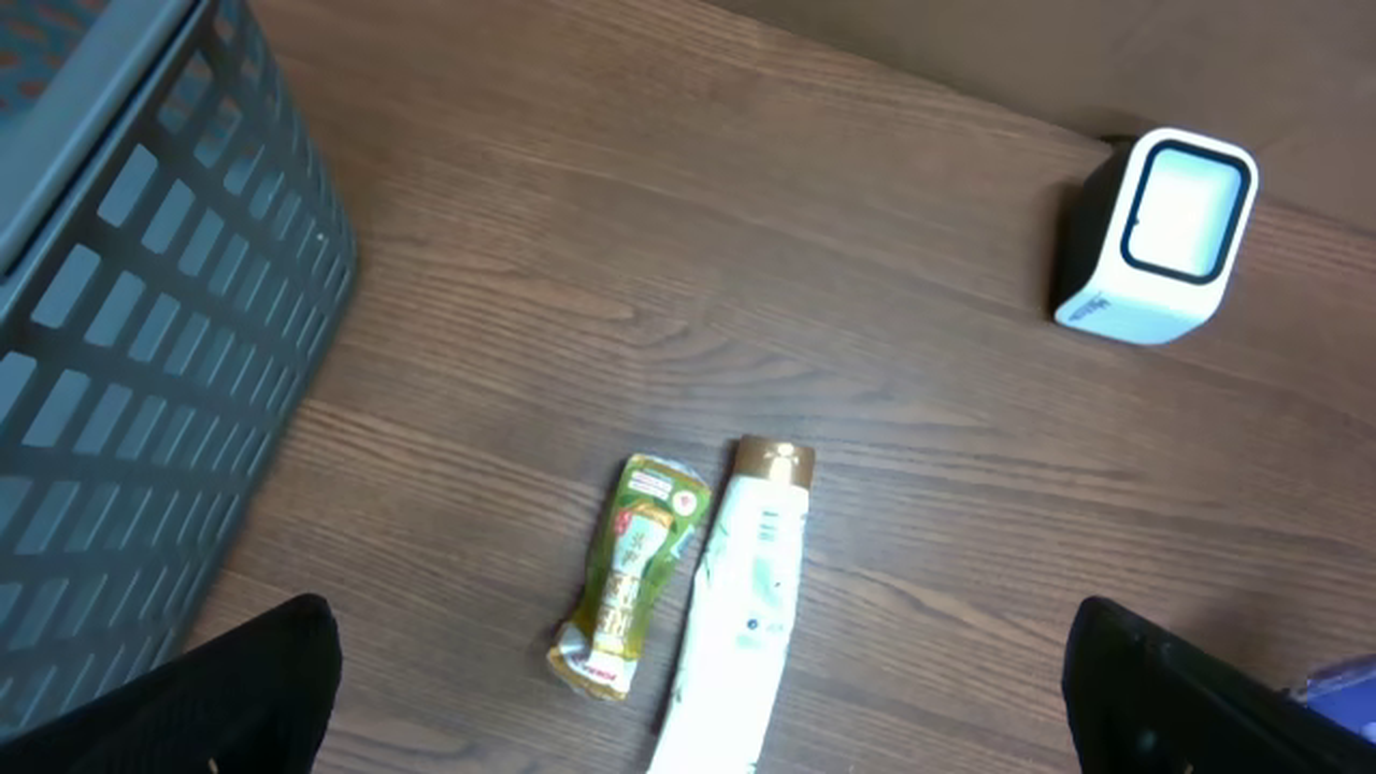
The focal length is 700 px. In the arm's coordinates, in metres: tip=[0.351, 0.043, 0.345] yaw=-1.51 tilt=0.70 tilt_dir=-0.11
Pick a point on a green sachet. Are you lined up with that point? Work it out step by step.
Green sachet: pixel (628, 568)
Going straight down, the gripper lands at: (613, 577)
Offset right in the image ≈ 0.008 m
Offset up in the image ≈ 0.005 m
Image right, in the arm's axes = (cos(yaw), sin(yaw)) = (cos(-1.51), sin(-1.51)) = (0.061, -0.998)
Image up, in the arm's axes = (-sin(yaw), cos(yaw)) = (0.998, 0.061)
Move = offset right × image right + offset up × image up = 0.008 × (0.061, -0.998) + 0.005 × (0.998, 0.061) = (0.005, -0.008) m
New position = tip + move = (0.351, 0.043) + (0.005, -0.008) = (0.356, 0.035) m
Length of the move = √(0.005² + (-0.008)²) = 0.009 m
Lined up (within 0.02 m)? 0.009 < 0.02, so yes
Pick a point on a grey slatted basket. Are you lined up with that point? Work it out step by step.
Grey slatted basket: pixel (130, 323)
Going straight down, the gripper lands at: (613, 577)
Offset right in the image ≈ -0.176 m
Offset up in the image ≈ 0.088 m
Image right, in the arm's axes = (cos(yaw), sin(yaw)) = (cos(-1.51), sin(-1.51)) = (0.061, -0.998)
Image up, in the arm's axes = (-sin(yaw), cos(yaw)) = (0.998, 0.061)
Move = offset right × image right + offset up × image up = -0.176 × (0.061, -0.998) + 0.088 × (0.998, 0.061) = (0.077, 0.181) m
New position = tip + move = (0.351, 0.043) + (0.077, 0.181) = (0.428, 0.224) m
Length of the move = √(0.077² + 0.181²) = 0.197 m
Lined up (within 0.02 m)? 0.197 ≥ 0.02, so no
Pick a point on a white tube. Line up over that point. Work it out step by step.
White tube: pixel (736, 603)
Going straight down, the gripper lands at: (613, 577)
Offset right in the image ≈ 0.072 m
Offset up in the image ≈ -0.015 m
Image right, in the arm's axes = (cos(yaw), sin(yaw)) = (cos(-1.51), sin(-1.51)) = (0.061, -0.998)
Image up, in the arm's axes = (-sin(yaw), cos(yaw)) = (0.998, 0.061)
Move = offset right × image right + offset up × image up = 0.072 × (0.061, -0.998) + (-0.015) × (0.998, 0.061) = (-0.011, -0.073) m
New position = tip + move = (0.351, 0.043) + (-0.011, -0.073) = (0.340, -0.030) m
Length of the move = √((-0.011)² + (-0.073)²) = 0.074 m
Lined up already (within 0.02 m)? 0.074 ≥ 0.02, so no
